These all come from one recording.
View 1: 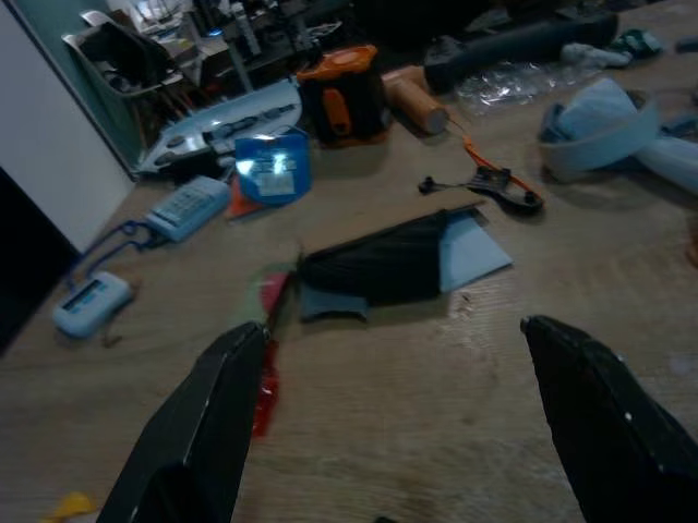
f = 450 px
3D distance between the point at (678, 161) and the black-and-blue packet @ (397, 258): 20 centimeters
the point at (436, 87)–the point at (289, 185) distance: 22 centimeters
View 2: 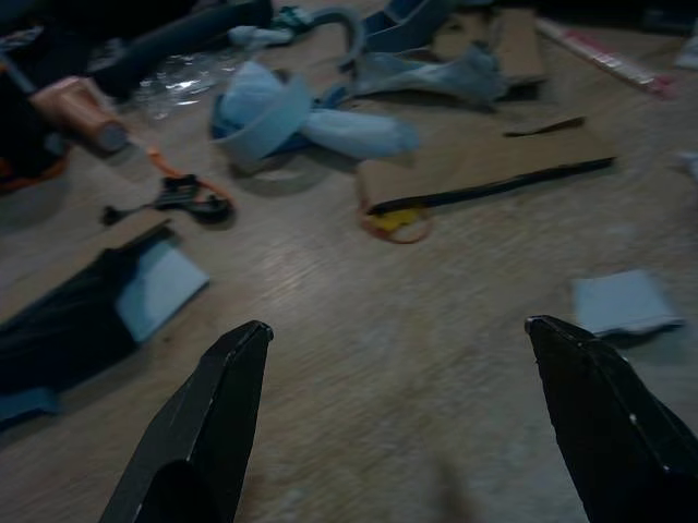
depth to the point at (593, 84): 31 centimeters
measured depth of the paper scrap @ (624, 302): 20 centimeters
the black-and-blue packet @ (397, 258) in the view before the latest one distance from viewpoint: 29 centimeters
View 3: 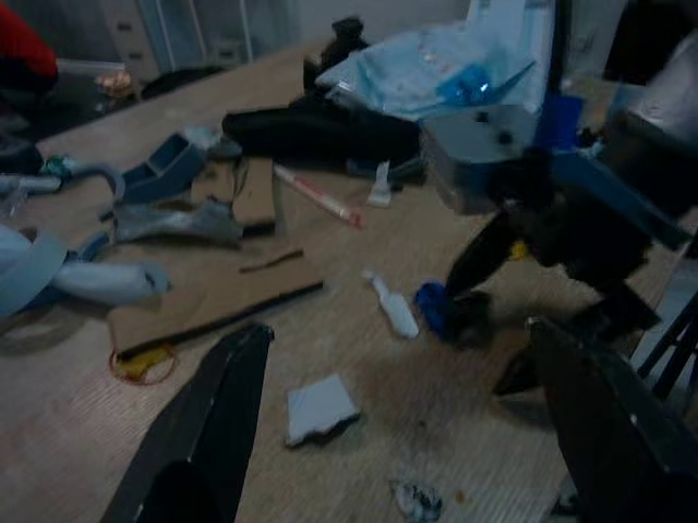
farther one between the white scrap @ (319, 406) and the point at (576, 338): the white scrap @ (319, 406)
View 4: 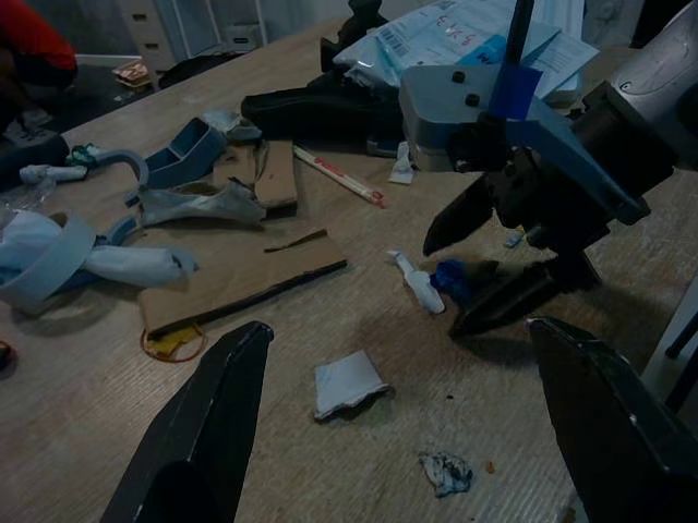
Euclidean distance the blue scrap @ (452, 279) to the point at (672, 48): 16 centimeters
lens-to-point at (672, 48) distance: 19 centimeters
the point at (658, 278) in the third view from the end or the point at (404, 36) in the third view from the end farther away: the point at (404, 36) in the third view from the end
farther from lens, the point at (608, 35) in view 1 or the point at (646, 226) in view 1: the point at (608, 35) in view 1
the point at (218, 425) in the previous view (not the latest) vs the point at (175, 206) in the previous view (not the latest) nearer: the point at (218, 425) in the previous view (not the latest)
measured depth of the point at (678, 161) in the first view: 29 centimeters
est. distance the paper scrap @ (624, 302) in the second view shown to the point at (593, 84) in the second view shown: 19 centimeters
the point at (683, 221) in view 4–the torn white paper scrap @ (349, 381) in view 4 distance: 28 centimeters
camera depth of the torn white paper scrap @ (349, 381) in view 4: 25 centimeters
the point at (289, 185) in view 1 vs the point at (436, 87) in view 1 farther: the point at (436, 87) in view 1
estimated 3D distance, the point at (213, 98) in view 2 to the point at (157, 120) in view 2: 6 centimeters
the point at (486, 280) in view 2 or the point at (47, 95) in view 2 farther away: the point at (47, 95) in view 2
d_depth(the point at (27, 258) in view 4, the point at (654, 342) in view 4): 6 centimeters
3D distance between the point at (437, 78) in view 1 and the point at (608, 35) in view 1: 18 centimeters
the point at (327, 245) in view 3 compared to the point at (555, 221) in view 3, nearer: the point at (555, 221) in view 3
